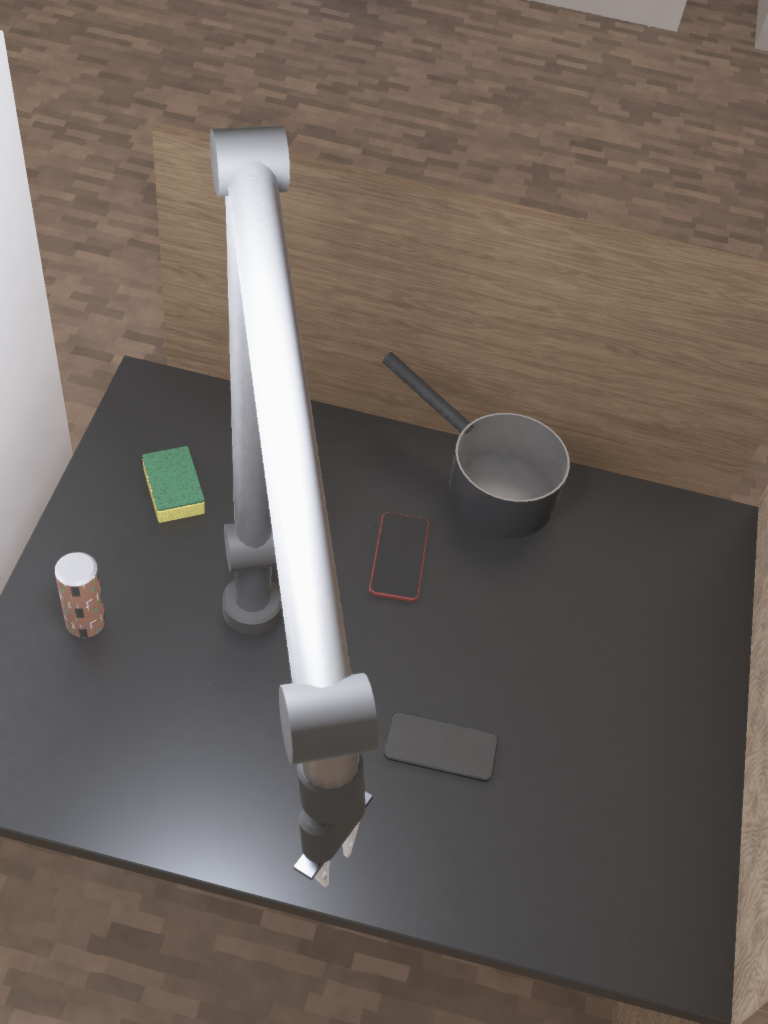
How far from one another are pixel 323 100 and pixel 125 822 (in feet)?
8.499

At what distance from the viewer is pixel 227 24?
374.4 centimetres

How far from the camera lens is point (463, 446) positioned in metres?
1.857

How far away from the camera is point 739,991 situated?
1429 mm

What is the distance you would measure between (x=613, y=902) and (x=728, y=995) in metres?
0.166

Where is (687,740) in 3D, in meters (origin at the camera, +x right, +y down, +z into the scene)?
(0.410, 0.309, 1.651)

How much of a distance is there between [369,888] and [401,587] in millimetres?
438

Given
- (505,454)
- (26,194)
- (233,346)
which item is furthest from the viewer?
(505,454)

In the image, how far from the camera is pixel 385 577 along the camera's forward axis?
175.4 centimetres

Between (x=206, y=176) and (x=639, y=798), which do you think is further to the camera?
(x=206, y=176)

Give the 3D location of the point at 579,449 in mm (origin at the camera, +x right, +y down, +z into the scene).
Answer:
(353, -113, 2210)

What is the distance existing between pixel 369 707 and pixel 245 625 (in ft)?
2.401

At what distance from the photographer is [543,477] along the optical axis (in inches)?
74.88

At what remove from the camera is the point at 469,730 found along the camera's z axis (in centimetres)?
161.9

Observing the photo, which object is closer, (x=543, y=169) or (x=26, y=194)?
(x=26, y=194)

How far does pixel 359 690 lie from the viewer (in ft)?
3.144

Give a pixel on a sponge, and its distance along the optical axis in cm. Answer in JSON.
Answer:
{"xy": [173, 484], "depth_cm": 178.6}

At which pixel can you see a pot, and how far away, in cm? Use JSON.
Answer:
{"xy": [498, 465], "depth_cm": 190.8}

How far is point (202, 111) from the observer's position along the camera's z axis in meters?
3.468
